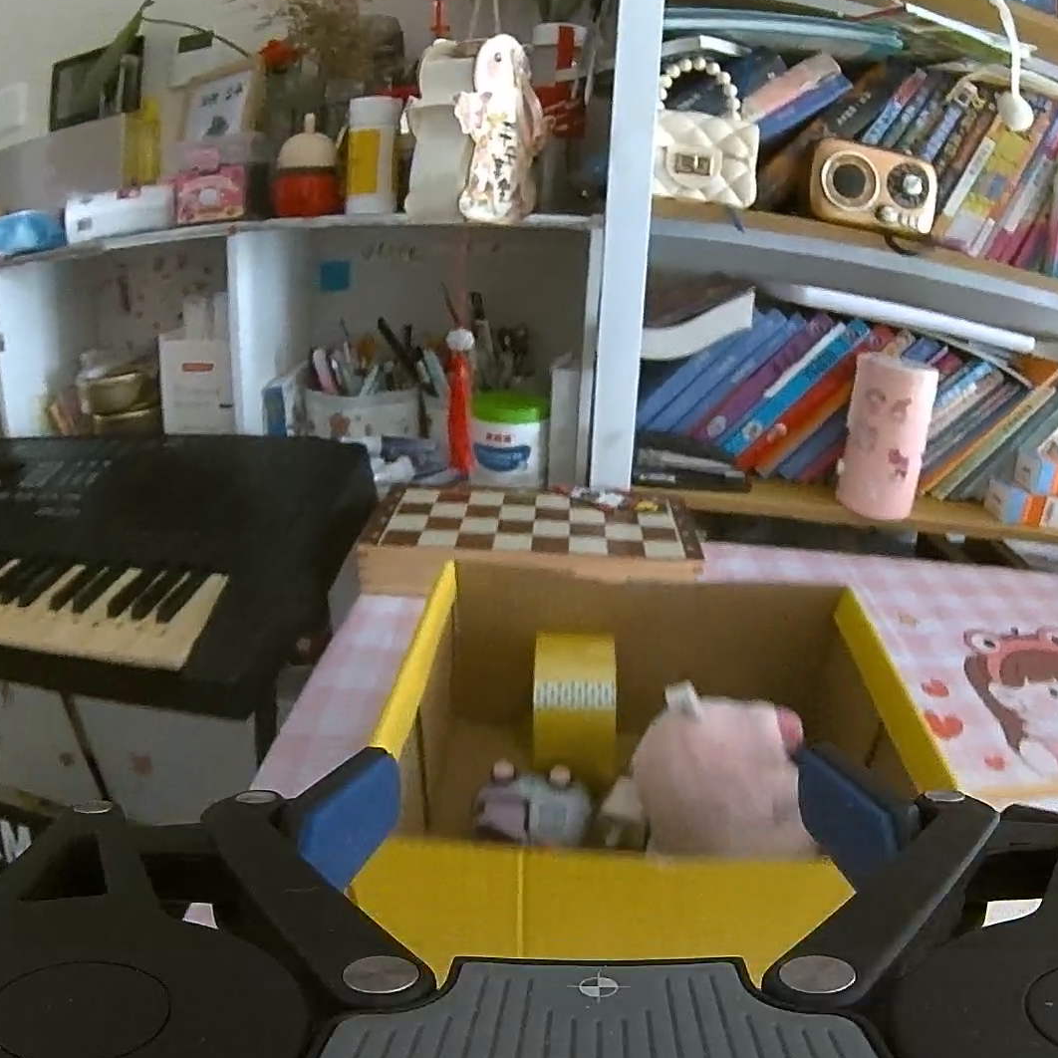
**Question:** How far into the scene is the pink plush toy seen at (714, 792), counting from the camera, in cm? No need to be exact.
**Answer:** roughly 30 centimeters

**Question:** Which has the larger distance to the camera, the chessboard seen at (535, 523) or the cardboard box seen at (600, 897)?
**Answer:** the chessboard

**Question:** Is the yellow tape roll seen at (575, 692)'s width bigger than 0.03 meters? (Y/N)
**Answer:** Y

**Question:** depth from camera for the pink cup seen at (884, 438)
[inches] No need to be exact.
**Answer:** roughly 27 inches

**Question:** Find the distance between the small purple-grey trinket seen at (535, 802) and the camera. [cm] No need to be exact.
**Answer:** roughly 35 centimeters

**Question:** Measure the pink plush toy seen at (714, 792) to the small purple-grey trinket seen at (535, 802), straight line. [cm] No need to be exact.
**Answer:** roughly 10 centimeters

